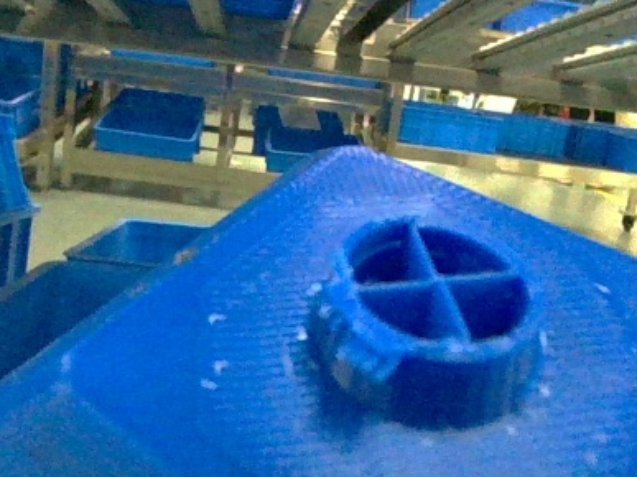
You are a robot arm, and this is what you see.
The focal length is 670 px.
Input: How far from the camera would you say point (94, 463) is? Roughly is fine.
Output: ~7 cm
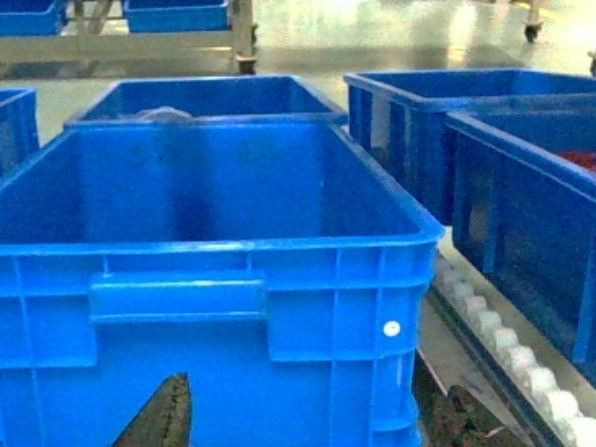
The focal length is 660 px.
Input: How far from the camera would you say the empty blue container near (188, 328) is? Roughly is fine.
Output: ~40 cm
